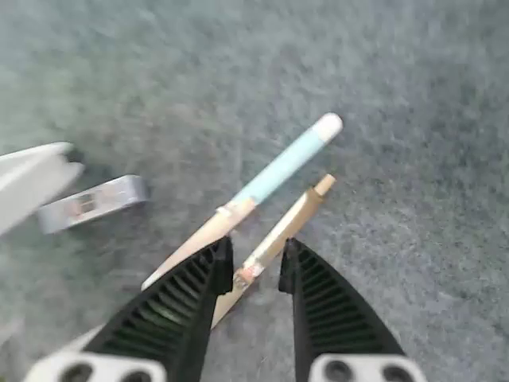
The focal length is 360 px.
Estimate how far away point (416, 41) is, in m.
0.20
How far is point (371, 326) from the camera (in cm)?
9.0
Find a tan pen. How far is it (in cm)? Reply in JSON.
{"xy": [308, 203], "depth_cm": 19.5}
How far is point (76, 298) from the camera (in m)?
0.23
